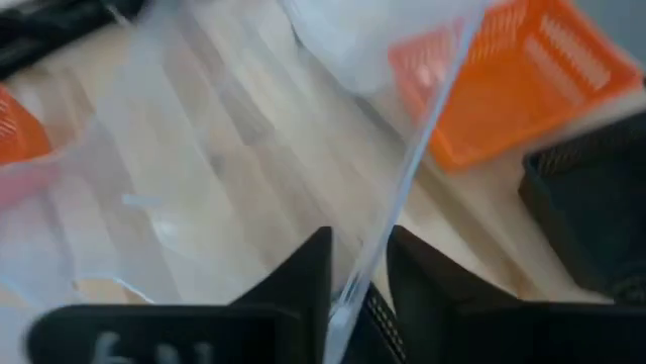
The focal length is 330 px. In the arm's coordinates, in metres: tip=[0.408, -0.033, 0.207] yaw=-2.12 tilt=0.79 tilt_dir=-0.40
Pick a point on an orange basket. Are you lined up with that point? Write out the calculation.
Orange basket: at (543, 70)
Where the gripper would land, going straight down: (373, 295)
Offset right in the picture ≈ 0.165 m
Offset up in the picture ≈ 0.185 m
Picture right, in the arm's axes = (cos(yaw), sin(yaw)) = (cos(-2.12), sin(-2.12)) = (-0.522, -0.853)
Picture up, in the arm's axes = (-sin(yaw), cos(yaw)) = (0.853, -0.522)
Move = offset right × picture right + offset up × picture up = 0.165 × (-0.522, -0.853) + 0.185 × (0.853, -0.522) = (0.072, -0.237) m
Target = tip + move = (0.408, -0.033) + (0.072, -0.237) = (0.480, -0.270) m
Distance to move = √(0.072² + (-0.237)²) = 0.248 m
Lined up (within 0.02 m)? 0.248 ≥ 0.02, so no
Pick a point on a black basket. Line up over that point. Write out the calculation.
Black basket: at (581, 191)
Where the gripper would land, going straight down: (373, 295)
Offset right in the picture ≈ 0.175 m
Offset up in the picture ≈ 0.074 m
Picture right, in the arm's axes = (cos(yaw), sin(yaw)) = (cos(-2.12), sin(-2.12)) = (-0.522, -0.853)
Picture up, in the arm's axes = (-sin(yaw), cos(yaw)) = (0.853, -0.522)
Move = offset right × picture right + offset up × picture up = 0.175 × (-0.522, -0.853) + 0.074 × (0.853, -0.522) = (-0.028, -0.188) m
Target = tip + move = (0.408, -0.033) + (-0.028, -0.188) = (0.380, -0.221) m
Distance to move = √((-0.028)² + (-0.188)²) = 0.190 m
Lined up before moving (within 0.02 m)? 0.190 ≥ 0.02, so no
